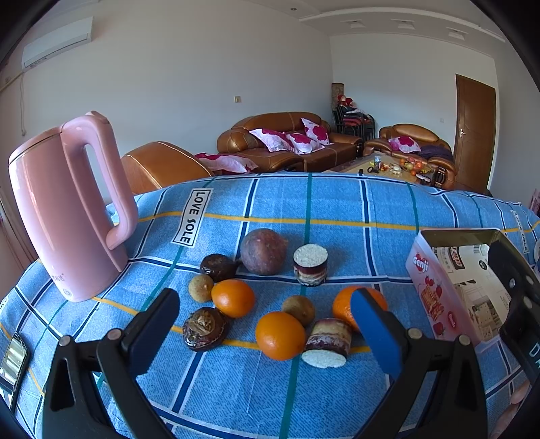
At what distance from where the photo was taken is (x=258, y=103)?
245.7 centimetres

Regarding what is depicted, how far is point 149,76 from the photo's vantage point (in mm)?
1406

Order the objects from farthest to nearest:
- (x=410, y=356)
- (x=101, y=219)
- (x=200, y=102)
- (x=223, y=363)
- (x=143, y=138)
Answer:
(x=200, y=102) > (x=143, y=138) > (x=101, y=219) > (x=223, y=363) > (x=410, y=356)

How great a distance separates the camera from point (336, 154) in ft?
7.86

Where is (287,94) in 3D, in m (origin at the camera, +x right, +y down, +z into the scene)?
(0.372, -2.157, 2.726)

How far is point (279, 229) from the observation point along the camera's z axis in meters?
0.26

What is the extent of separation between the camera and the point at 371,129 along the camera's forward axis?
322.5 cm

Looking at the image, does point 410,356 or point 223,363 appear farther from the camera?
point 223,363

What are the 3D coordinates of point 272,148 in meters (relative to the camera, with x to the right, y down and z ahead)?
(0.089, -0.830, 1.970)

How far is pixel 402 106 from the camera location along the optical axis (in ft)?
8.79

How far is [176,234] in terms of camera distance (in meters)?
0.27

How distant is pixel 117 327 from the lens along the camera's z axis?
0.15m

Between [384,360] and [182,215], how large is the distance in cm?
28.7

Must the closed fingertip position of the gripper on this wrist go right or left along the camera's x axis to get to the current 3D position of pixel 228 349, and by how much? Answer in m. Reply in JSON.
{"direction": "left", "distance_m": 0.029}

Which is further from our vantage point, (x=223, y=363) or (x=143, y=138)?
(x=143, y=138)

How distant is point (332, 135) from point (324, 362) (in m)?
3.46

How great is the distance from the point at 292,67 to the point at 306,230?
356.0cm

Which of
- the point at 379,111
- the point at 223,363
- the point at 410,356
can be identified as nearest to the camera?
the point at 410,356

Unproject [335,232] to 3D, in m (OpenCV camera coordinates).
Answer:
(0.089, 0.002, 0.245)

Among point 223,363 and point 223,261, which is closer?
point 223,363

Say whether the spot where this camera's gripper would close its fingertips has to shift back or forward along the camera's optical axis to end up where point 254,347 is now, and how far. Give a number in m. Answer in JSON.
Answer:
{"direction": "forward", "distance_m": 0.019}

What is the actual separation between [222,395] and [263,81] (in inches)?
124.64

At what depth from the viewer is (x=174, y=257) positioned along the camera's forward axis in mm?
246

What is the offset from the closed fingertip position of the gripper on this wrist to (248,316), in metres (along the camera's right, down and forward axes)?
(-0.014, 0.043, 0.048)

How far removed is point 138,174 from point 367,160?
1853mm

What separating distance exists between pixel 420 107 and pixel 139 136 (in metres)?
4.39

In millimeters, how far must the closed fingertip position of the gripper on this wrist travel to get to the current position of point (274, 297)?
69
